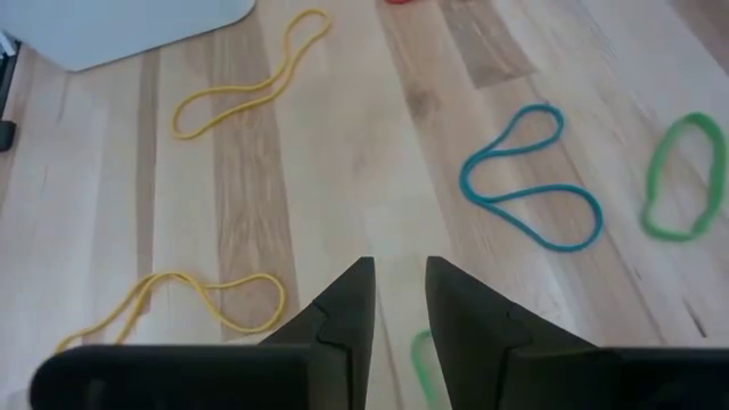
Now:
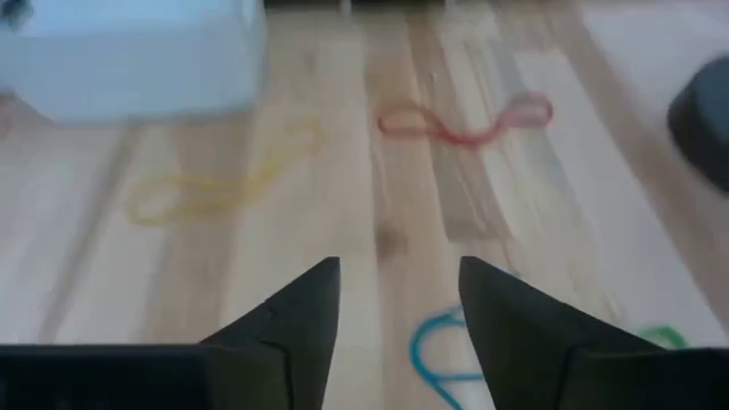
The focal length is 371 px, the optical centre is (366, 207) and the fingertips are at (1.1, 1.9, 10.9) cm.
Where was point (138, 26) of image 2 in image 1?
out of view
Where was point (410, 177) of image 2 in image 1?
[427, 39]
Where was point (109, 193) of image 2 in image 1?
[150, 118]
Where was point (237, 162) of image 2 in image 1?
[256, 63]
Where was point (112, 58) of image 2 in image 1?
out of view
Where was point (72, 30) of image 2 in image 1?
out of view
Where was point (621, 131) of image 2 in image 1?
out of view
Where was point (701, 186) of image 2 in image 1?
out of view
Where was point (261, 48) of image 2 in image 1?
out of view
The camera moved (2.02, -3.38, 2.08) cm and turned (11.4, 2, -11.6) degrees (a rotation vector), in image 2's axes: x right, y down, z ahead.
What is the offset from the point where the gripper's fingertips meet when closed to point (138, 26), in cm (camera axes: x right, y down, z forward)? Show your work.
In image 1: out of view, so can't triangulate
Estimated depth ≈ 22.7 cm
Right of the camera ≈ -14.1 cm
Down from the camera ≈ -11.2 cm
From the fingertips = (right, down, depth) - fingertips = (-14.1, -11.2, 22.7) - (1.1, 1.9, 10.9) = (-15.2, -13.1, 11.8) cm
Between the fingers? no
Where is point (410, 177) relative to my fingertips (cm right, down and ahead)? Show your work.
In image 1: (427, 39)
Lens distortion: small
With the camera's turn undone = (427, 39) rotated by (-11.4, -2, 11.6) degrees = (434, 135)
Disparity in y = 135 - 177 = -42 px
Pixels from centre = 135 - 207 = -72 px
Depth = (focal length · move down - pixels from centre · move ahead) / disparity = (371 · (-3.38) - (-72) · 2.08) / (-42) = (-1253.98 - (-149.76)) / (-42) = -1104.22 / (-42) = 26.3 cm
Right of the camera = (x - centre x) · depth / focal length = (410 - 366) · 26.3 / 371 = 3.1 cm
Down from the camera = (y - centre y) · depth / focal length = (177 - 207) · 26.3 / 371 = -2.1 cm
From the fingertips = (right, down, depth) - fingertips = (3.1, -2.1, 26.3) - (1.1, 1.9, 10.9) = (2.0, -4.0, 15.4) cm
Between the fingers? no
